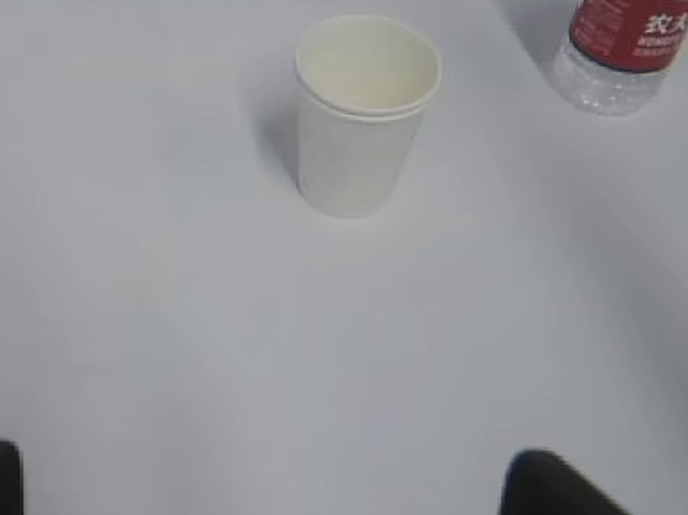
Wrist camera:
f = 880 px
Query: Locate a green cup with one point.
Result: no green cup in this image
